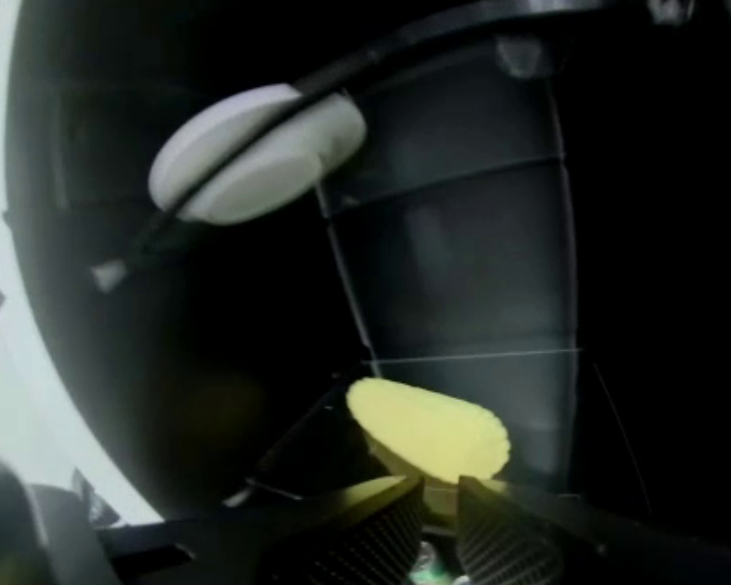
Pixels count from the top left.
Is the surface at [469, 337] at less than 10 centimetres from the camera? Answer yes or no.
no
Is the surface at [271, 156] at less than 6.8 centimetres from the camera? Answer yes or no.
no
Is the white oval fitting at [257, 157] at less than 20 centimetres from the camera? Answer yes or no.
yes
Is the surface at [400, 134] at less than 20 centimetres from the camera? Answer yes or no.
no
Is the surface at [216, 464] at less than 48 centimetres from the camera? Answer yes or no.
yes
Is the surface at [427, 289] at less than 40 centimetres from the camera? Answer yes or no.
yes
